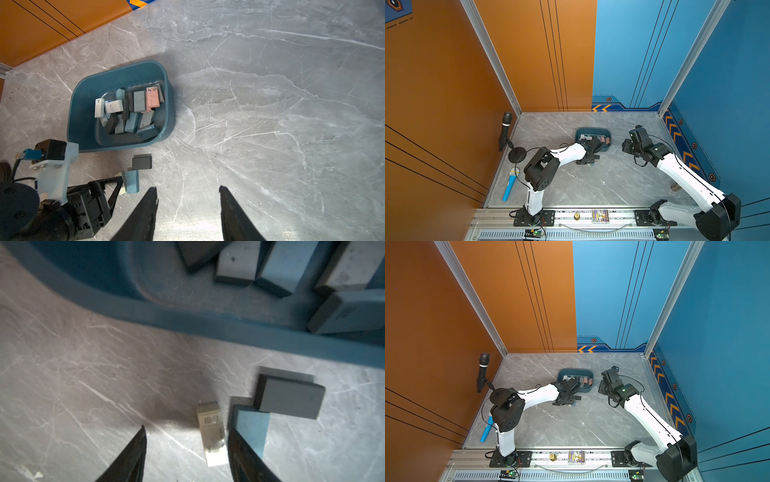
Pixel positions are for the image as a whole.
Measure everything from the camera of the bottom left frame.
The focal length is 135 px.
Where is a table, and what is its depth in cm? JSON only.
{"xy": [83, 366], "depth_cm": 10.5}
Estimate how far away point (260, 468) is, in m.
0.06
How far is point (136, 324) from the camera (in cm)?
10.1
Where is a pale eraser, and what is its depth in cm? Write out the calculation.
Position in the image: (212, 433)
Edge pixels: (201, 435), (224, 431)
Span in the image = √((224 - 201)² + (435 - 431)²) = 23 px
True span ≈ 1.8 cm
Distance from the camera = focal length × true span / span in the image = 135 × 1.8 / 23 = 10.6 cm
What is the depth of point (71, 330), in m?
0.10
